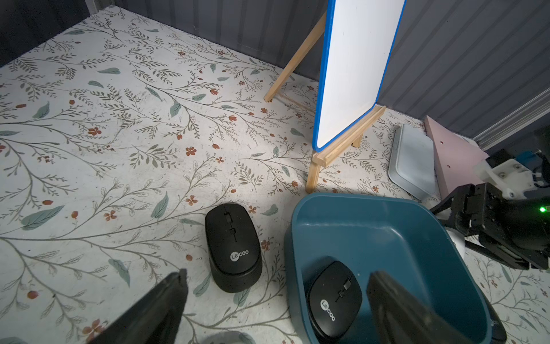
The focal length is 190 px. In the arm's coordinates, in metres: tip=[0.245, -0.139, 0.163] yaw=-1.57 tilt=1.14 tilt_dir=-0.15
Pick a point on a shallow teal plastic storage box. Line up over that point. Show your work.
Shallow teal plastic storage box: pixel (375, 233)
Spot straight below the gripper: (232, 307)
Gap right in the image ≈ 0.217 m
Gap up in the image ≈ 0.097 m
Image right, in the arm's axes = (cos(yaw), sin(yaw)) = (cos(-1.57), sin(-1.57)) = (0.001, -1.000)
Image up, in the arm's axes = (-sin(yaw), cos(yaw)) = (1.000, 0.001)
Move = gap right × image right + gap up × image up = 0.217 × (0.001, -1.000) + 0.097 × (1.000, 0.001) = (0.097, -0.217) m
New position = tip + move = (0.245, -0.139) + (0.097, -0.217) = (0.342, -0.356) m
Length of the move = √(0.097² + (-0.217)²) = 0.238 m
Lined up before the move (within 0.02 m)? 0.238 ≥ 0.02, so no
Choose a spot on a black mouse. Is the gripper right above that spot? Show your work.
Black mouse: pixel (232, 235)
Spot straight below the gripper: (232, 307)
Gap right in the image ≈ -0.013 m
Gap up in the image ≈ 0.063 m
Image right, in the arm's axes = (cos(yaw), sin(yaw)) = (cos(-1.57), sin(-1.57)) = (0.001, -1.000)
Image up, in the arm's axes = (-sin(yaw), cos(yaw)) = (1.000, 0.001)
Move = gap right × image right + gap up × image up = -0.013 × (0.001, -1.000) + 0.063 × (1.000, 0.001) = (0.063, 0.013) m
New position = tip + move = (0.245, -0.139) + (0.063, 0.013) = (0.308, -0.126) m
Length of the move = √(0.063² + 0.013²) = 0.064 m
Lined up (within 0.02 m)? 0.064 ≥ 0.02, so no
